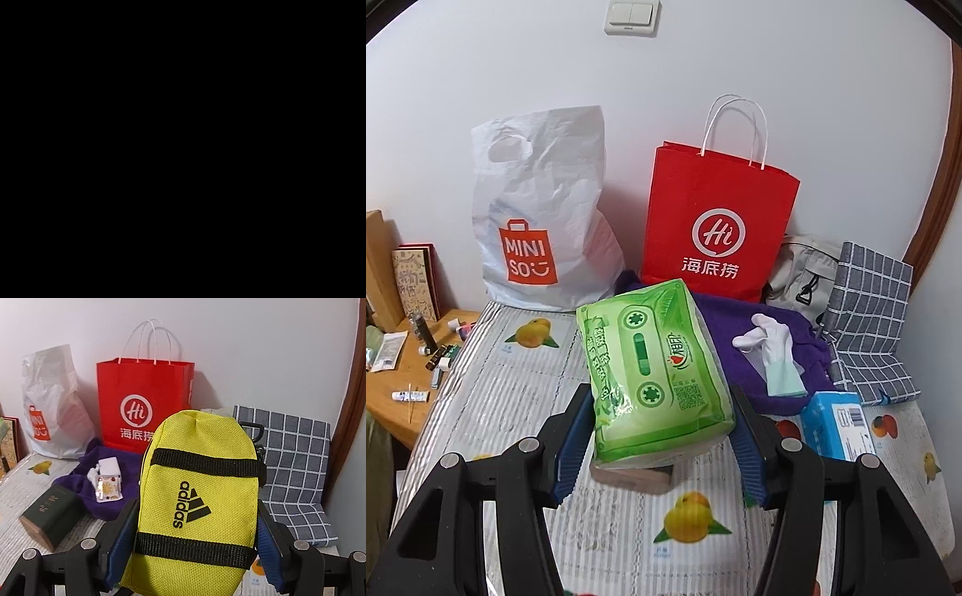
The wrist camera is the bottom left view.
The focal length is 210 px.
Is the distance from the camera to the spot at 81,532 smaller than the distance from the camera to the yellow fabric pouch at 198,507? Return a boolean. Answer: false
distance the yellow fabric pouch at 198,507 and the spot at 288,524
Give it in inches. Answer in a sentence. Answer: The Euclidean distance from the yellow fabric pouch at 198,507 to the spot at 288,524 measures 15.6 inches.
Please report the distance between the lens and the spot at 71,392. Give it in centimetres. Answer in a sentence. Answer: The z-distance from the camera to the spot at 71,392 is 49.8 centimetres.
